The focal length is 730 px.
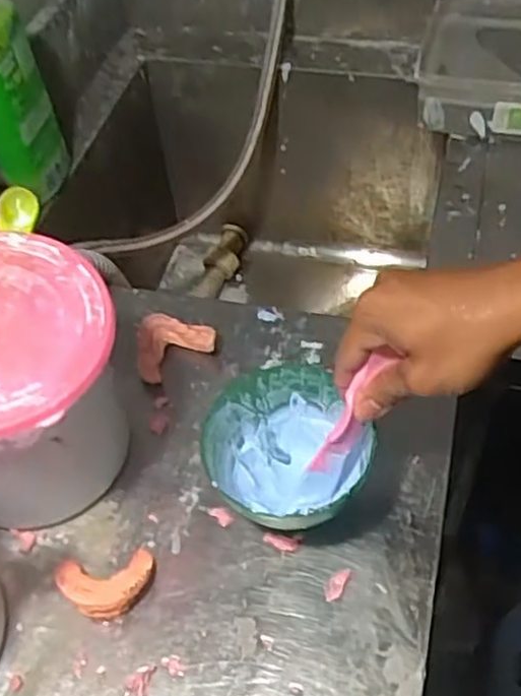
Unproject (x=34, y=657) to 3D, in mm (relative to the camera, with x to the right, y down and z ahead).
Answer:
(-155, 212, 489)

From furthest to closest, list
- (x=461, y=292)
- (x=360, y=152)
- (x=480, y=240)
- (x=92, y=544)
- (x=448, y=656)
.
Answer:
(x=448, y=656), (x=360, y=152), (x=480, y=240), (x=92, y=544), (x=461, y=292)

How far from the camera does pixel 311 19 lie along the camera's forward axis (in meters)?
0.94

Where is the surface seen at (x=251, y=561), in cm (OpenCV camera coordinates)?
(-0.7, 15.5, 52.1)

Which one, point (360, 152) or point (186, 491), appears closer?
point (186, 491)

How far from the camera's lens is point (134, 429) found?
23.76 inches

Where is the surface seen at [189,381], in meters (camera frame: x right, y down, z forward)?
(-0.061, 0.030, 0.633)

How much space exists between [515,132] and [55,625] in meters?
0.66

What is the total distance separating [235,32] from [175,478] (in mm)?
646

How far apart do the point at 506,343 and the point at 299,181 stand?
0.68m

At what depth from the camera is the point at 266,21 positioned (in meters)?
0.95

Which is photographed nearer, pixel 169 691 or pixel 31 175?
pixel 169 691

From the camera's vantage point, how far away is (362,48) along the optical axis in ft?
3.05

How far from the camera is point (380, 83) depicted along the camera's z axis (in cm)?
90.2

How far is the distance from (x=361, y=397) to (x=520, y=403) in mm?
260

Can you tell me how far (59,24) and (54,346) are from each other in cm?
53.6

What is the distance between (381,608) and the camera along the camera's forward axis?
19.33 inches

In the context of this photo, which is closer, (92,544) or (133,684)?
(133,684)

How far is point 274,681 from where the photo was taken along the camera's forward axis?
466 millimetres

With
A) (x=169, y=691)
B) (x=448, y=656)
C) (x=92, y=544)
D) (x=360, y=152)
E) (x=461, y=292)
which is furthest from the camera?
(x=448, y=656)

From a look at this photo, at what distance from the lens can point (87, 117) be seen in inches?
34.65

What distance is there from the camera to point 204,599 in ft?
1.66

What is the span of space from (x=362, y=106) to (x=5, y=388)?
650 millimetres
